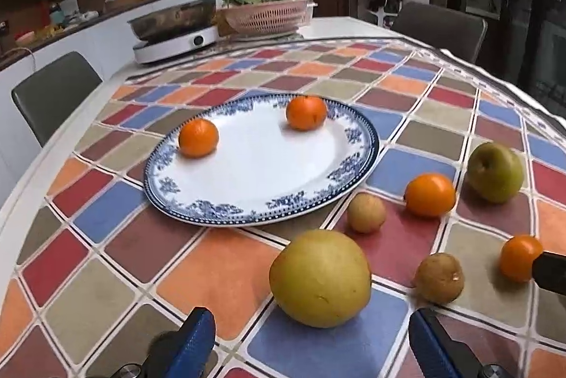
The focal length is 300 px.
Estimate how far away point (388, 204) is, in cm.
22.0
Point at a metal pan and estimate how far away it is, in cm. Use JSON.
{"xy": [172, 18], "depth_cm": 54.8}
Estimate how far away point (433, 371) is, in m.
0.09
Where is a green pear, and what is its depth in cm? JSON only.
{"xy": [495, 173], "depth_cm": 19.3}
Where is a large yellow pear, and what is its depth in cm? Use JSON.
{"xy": [320, 277], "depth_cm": 13.1}
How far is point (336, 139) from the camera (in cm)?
27.6
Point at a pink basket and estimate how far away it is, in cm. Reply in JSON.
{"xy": [269, 14], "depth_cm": 59.8}
